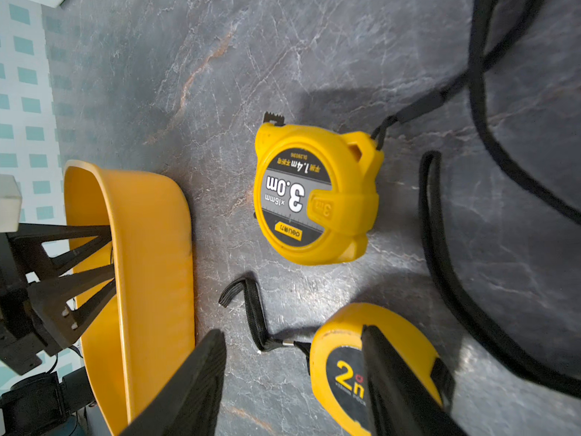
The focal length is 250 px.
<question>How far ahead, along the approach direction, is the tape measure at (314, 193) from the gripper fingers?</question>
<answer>Around 3.1cm to go.</answer>
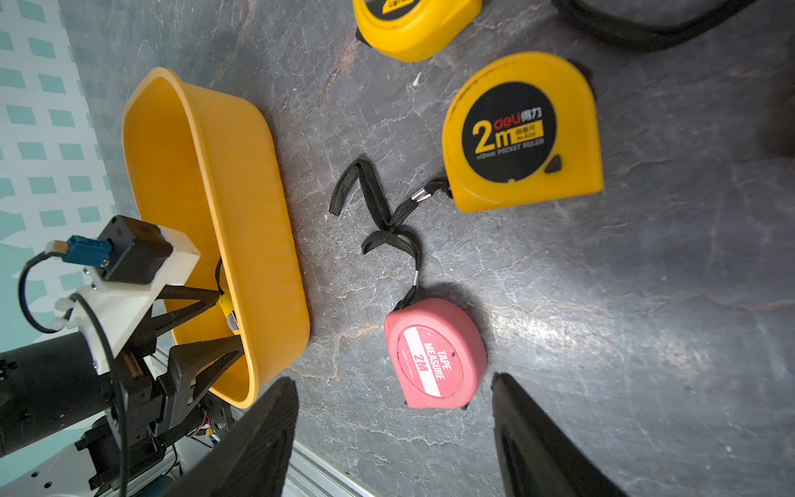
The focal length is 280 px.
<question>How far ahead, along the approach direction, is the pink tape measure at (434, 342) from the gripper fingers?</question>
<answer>Around 5.5cm to go.</answer>
